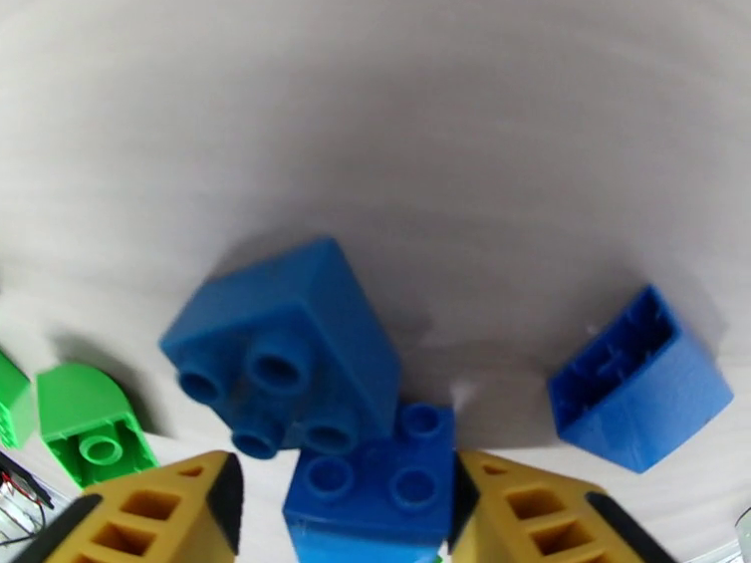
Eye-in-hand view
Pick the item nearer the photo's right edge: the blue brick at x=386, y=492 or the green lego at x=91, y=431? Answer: The blue brick.
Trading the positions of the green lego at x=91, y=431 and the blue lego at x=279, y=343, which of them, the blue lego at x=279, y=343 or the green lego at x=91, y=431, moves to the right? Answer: The green lego.
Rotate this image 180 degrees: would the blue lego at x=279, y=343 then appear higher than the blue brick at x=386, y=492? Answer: No.
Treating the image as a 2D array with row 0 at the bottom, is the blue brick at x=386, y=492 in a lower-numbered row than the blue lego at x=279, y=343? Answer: Yes.
